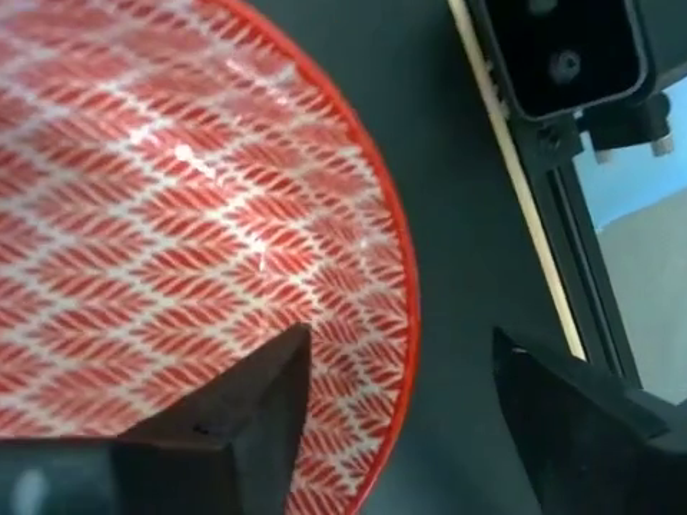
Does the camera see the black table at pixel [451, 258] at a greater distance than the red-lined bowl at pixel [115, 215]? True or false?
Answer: true
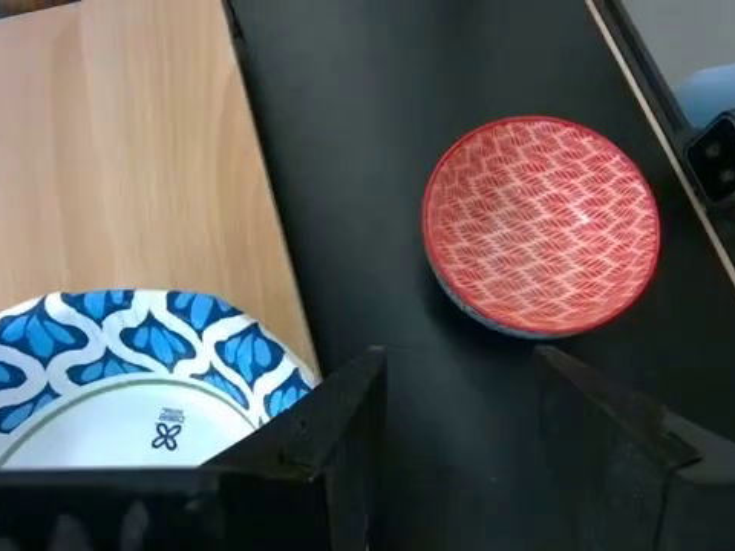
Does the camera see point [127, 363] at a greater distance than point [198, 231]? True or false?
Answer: false
